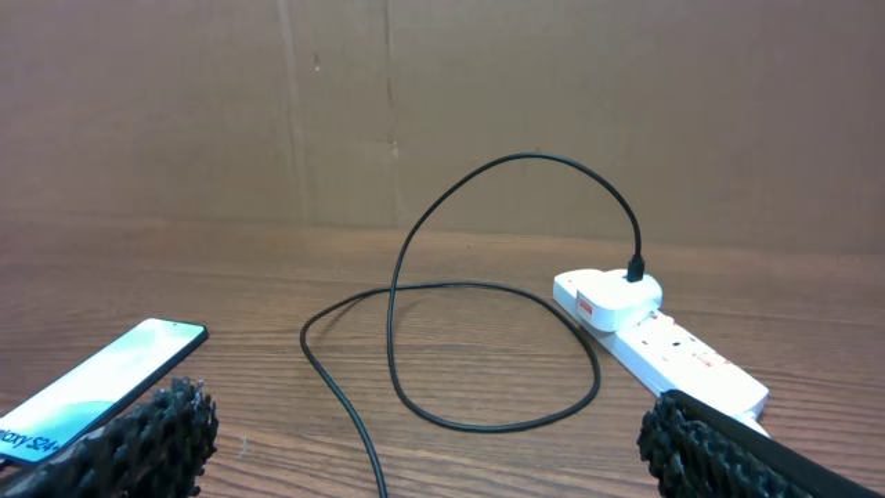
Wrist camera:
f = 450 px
In which lateral direction, left or right, does the phone sit relative to the gripper? -> left
How far past the fingertips, in the pointing direction, is the phone in inches? -> 8 inches
